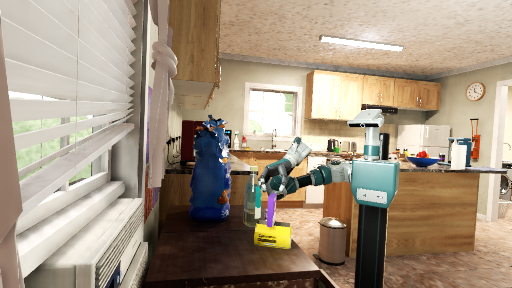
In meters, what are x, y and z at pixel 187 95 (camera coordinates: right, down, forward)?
(-0.615, -0.436, 2.488)

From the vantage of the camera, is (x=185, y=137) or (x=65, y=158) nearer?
(x=65, y=158)

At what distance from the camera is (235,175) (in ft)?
5.921

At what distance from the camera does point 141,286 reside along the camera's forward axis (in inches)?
32.88

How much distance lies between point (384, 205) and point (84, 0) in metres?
1.337

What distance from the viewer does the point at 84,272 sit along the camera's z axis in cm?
46.9

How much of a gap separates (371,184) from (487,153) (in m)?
4.201

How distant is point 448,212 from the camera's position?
2.902 meters

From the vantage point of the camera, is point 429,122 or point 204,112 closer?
point 204,112

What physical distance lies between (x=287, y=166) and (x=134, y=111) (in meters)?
0.613

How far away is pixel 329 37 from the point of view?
3.489 meters

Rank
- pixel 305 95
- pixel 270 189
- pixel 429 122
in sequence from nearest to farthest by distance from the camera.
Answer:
pixel 270 189 → pixel 305 95 → pixel 429 122

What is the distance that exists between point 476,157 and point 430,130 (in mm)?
758

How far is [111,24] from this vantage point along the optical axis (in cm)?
73.7

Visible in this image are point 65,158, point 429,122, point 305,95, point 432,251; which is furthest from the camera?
point 429,122

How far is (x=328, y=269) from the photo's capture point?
242.4 centimetres

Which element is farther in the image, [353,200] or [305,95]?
[305,95]

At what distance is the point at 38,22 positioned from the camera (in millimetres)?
404

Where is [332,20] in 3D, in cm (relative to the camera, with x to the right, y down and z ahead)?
(84.1, -135.8, 304.5)

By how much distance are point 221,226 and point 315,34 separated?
298.5 centimetres

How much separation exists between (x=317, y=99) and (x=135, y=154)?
392.7 cm

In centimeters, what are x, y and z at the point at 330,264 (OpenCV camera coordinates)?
(67.2, 108.7, 249.9)

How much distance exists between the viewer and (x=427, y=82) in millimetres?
4989
